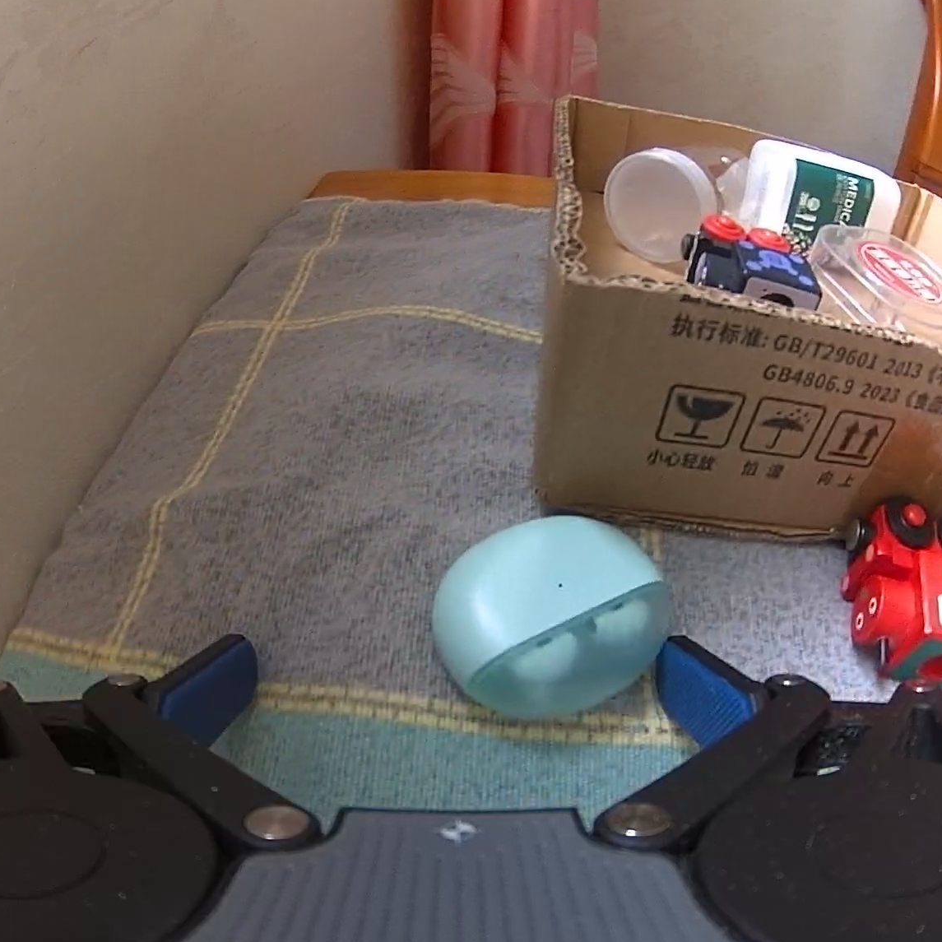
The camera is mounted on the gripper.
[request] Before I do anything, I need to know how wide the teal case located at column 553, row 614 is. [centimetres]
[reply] roughly 5.4 centimetres
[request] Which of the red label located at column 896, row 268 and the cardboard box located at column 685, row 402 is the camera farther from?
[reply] the red label
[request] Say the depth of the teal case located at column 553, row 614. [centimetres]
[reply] roughly 13.1 centimetres
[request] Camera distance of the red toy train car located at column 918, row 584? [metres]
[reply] roughly 0.136 metres
